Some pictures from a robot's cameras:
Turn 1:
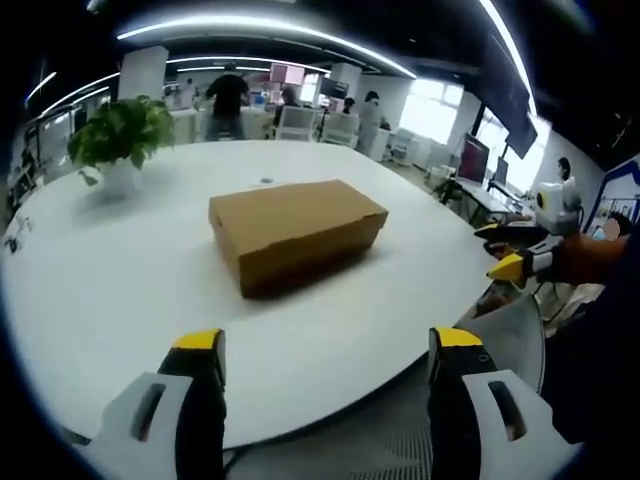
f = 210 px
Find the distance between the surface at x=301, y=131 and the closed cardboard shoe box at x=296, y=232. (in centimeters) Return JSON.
{"answer_cm": 267.8}

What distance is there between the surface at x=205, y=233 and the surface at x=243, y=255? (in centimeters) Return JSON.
{"answer_cm": 21.0}

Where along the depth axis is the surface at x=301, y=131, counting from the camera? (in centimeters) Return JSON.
{"answer_cm": 254.2}

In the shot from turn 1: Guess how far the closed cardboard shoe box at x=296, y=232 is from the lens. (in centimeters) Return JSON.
{"answer_cm": 28.9}

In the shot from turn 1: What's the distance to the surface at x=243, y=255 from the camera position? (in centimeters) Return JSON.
{"answer_cm": 23.4}

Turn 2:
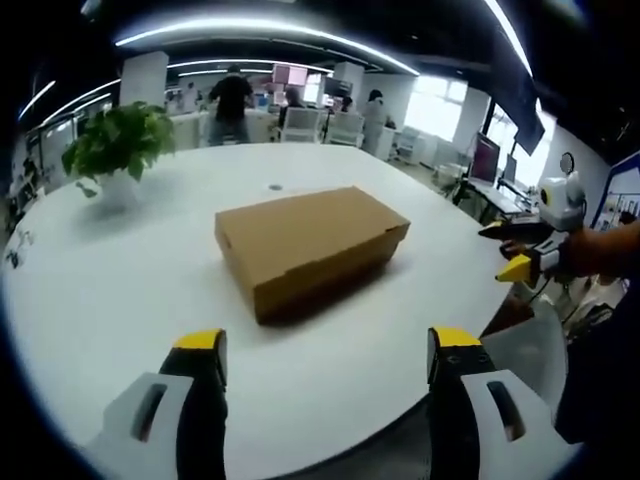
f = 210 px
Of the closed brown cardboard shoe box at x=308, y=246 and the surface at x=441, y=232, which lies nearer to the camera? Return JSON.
{"answer": "closed brown cardboard shoe box at x=308, y=246"}

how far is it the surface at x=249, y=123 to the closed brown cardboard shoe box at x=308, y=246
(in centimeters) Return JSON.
{"answer_cm": 297.8}

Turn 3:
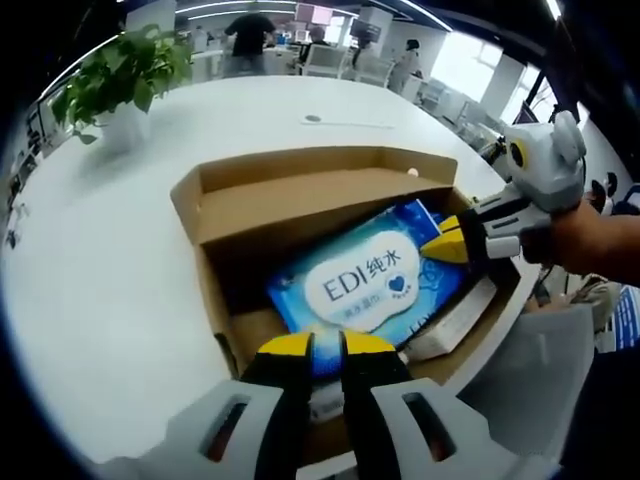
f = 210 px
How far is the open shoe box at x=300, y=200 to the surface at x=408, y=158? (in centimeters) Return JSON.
{"answer_cm": 21.5}

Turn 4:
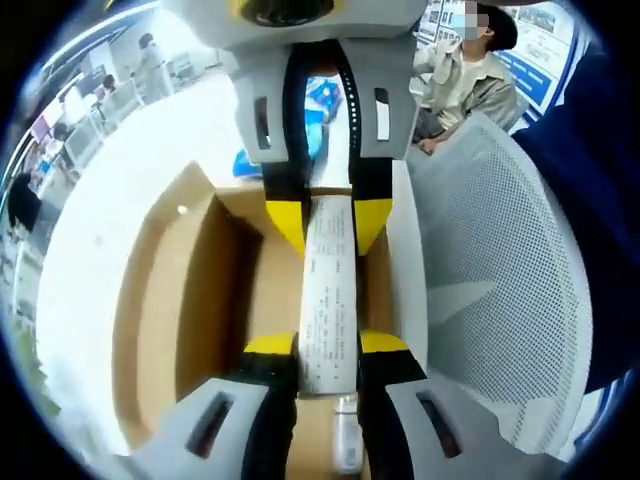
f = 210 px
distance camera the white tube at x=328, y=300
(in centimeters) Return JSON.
{"answer_cm": 10.6}

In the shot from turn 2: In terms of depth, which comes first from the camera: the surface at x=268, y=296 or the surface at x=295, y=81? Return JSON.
{"answer": "surface at x=268, y=296"}

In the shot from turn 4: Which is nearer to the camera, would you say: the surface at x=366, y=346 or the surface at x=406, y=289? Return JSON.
{"answer": "surface at x=366, y=346"}

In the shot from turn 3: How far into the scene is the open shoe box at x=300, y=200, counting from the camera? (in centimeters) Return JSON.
{"answer_cm": 18.9}

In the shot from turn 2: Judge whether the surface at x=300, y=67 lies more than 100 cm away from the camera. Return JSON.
{"answer": true}

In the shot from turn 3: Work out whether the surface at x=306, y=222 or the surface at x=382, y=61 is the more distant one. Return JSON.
{"answer": "surface at x=382, y=61"}

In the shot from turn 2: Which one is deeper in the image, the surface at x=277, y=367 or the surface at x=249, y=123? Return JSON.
{"answer": "surface at x=249, y=123"}

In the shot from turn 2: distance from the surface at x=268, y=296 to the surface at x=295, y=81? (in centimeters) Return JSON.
{"answer_cm": 362.8}

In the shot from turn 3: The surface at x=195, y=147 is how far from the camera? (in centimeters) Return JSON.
{"answer_cm": 32.6}

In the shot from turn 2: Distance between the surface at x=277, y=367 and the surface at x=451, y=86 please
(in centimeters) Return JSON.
{"answer_cm": 596.1}

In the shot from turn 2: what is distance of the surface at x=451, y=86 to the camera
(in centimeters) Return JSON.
{"answer_cm": 350.0}

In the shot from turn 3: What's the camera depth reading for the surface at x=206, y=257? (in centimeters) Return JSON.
{"answer_cm": 12.8}

